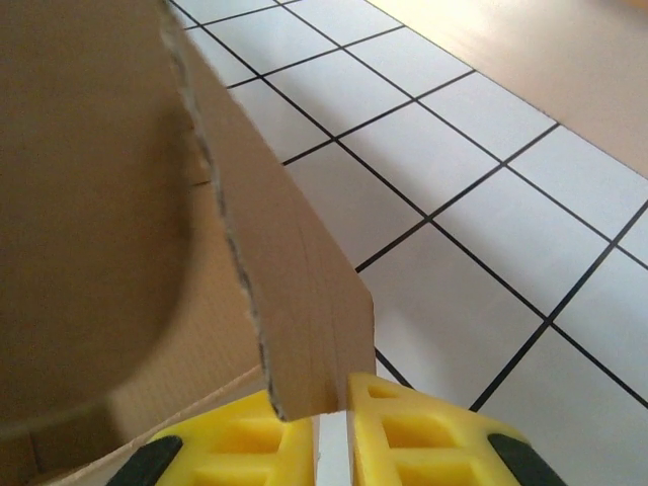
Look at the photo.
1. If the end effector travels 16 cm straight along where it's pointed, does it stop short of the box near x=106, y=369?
no
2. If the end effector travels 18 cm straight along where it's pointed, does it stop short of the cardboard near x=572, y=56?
yes
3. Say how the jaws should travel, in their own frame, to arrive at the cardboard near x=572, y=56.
right: 21.0 cm; up: 6.8 cm; forward: 30.9 cm
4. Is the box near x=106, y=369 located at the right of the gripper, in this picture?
no
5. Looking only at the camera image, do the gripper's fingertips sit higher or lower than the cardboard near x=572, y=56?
lower
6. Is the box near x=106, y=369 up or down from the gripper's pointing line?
down
